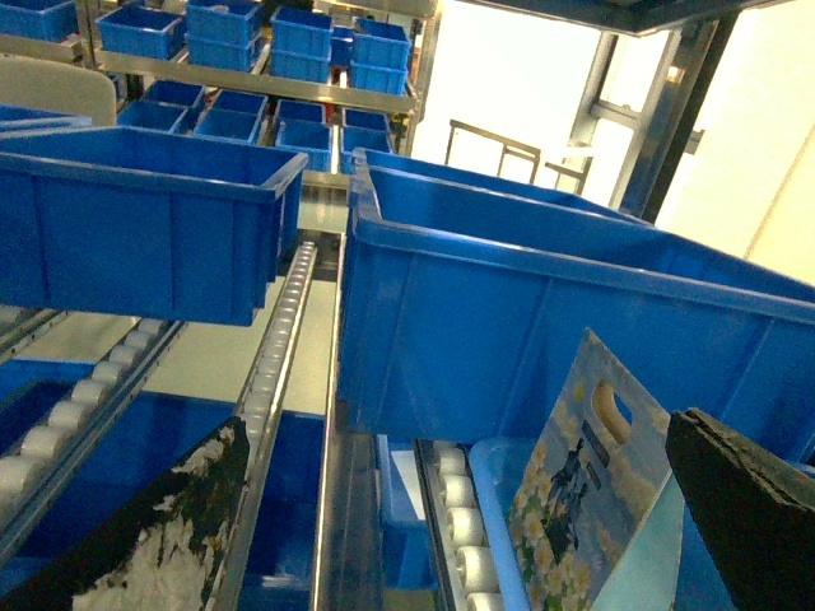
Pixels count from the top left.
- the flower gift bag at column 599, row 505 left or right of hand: Right
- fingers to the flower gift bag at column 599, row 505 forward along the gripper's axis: 10 centimeters
